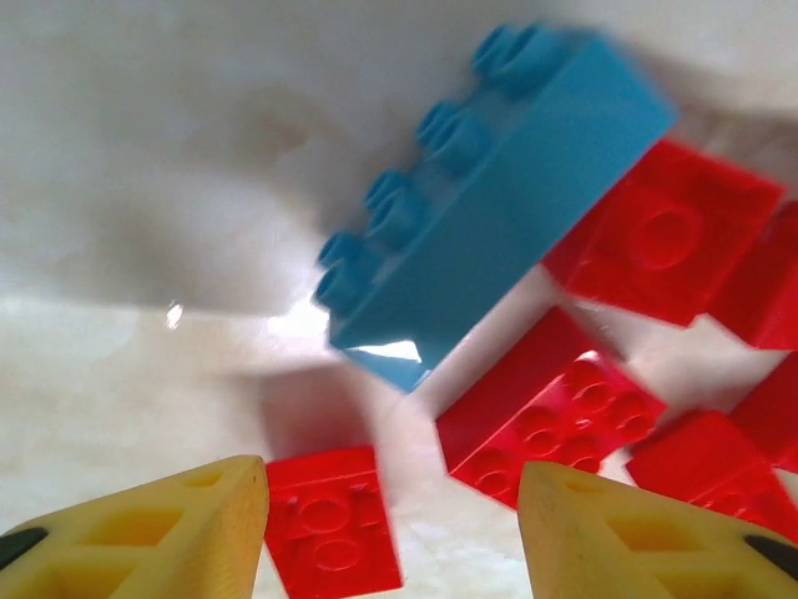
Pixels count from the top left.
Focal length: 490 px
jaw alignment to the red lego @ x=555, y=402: 4 cm right; 0 cm up.
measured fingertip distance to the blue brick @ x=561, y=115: 7 cm.
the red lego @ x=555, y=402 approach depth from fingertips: 2 cm.
